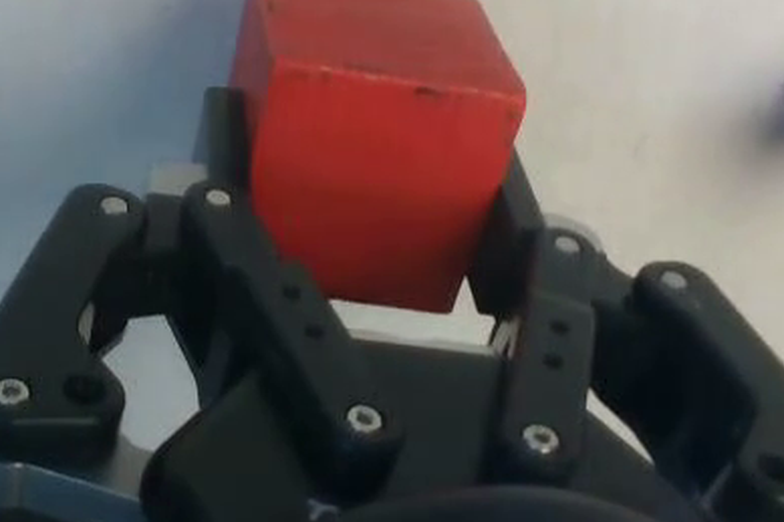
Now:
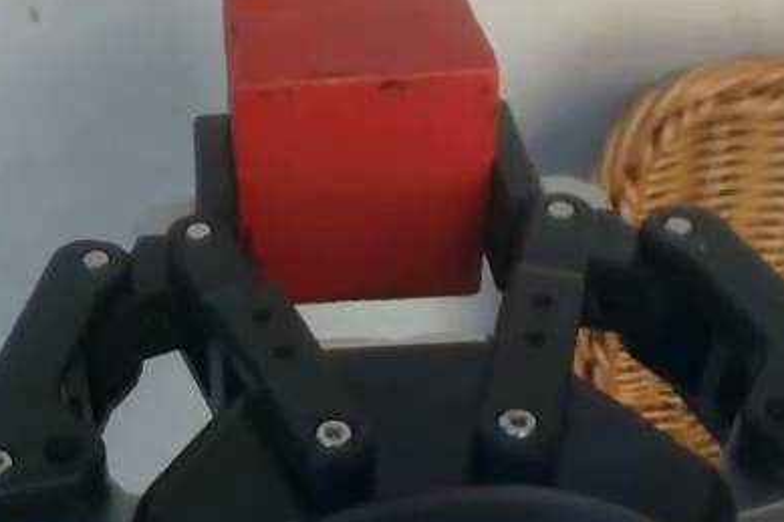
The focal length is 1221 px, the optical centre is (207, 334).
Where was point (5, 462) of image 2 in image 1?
moved
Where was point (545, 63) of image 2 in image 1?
out of view
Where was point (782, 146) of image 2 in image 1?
out of view
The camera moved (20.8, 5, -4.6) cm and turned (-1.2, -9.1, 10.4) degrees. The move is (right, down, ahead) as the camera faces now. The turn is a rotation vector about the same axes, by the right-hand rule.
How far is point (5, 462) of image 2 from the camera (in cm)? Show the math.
Match in image 1: it moved, so can't triangulate
Depth ≈ 14.7 cm
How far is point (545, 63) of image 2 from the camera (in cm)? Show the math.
Match in image 1: out of view, so can't triangulate
Depth ≈ 38.9 cm
